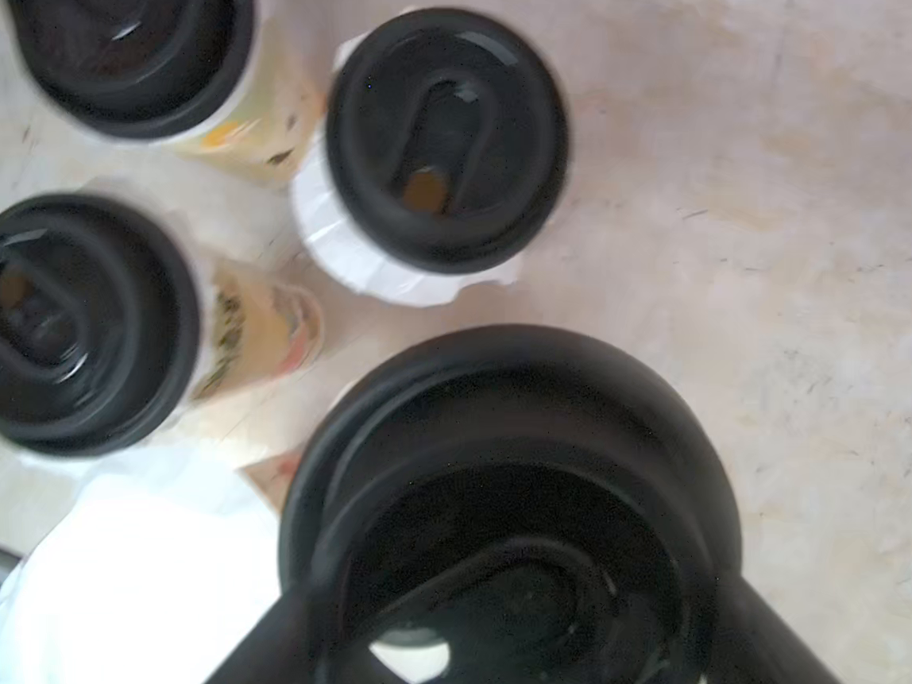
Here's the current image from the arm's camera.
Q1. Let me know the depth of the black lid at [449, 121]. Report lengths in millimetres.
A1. Somewhere near 183 mm.

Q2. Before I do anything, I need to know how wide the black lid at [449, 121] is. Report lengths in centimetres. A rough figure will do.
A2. Close to 8 cm.

